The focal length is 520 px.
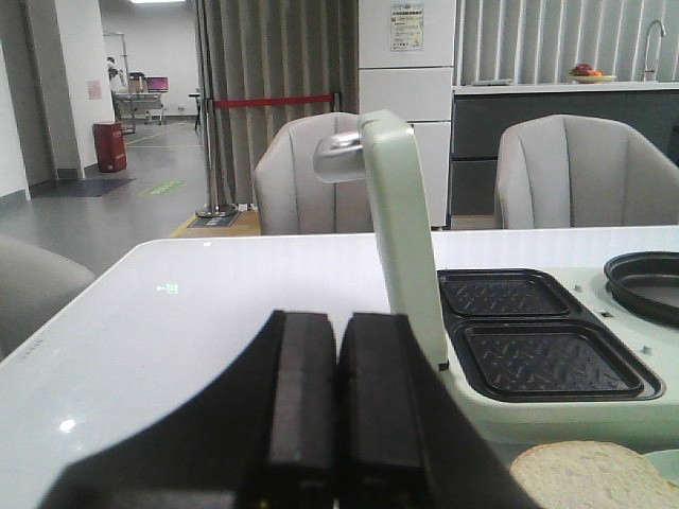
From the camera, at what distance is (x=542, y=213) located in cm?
137.0

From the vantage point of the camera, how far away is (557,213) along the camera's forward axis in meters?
1.384

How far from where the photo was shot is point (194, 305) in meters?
0.663

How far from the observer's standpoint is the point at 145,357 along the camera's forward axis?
1.786ft

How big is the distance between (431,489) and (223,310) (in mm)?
608

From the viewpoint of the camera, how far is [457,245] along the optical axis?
864mm

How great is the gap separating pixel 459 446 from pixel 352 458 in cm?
1.6

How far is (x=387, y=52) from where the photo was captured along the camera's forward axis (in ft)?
10.390

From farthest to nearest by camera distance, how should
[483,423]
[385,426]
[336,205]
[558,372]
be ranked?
[336,205] > [558,372] > [483,423] > [385,426]

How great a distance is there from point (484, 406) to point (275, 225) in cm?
124.6

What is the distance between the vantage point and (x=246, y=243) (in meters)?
0.905

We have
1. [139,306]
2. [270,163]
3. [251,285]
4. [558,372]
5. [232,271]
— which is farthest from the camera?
[270,163]

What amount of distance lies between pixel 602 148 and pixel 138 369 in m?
1.276

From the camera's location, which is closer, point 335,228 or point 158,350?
point 158,350

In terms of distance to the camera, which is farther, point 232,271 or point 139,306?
point 232,271

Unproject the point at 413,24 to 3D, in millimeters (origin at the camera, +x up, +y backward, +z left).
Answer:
(1224, -3107, -433)

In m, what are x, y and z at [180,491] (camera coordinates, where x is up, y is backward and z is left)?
(-0.030, -0.061, 0.019)

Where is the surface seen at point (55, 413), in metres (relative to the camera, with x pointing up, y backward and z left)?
(-0.159, -0.456, 0.248)

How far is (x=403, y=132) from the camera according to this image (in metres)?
0.325

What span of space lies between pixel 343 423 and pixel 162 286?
0.691 meters

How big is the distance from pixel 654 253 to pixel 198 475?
0.632 metres

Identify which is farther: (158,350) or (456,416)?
(158,350)

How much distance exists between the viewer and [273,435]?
0.078m
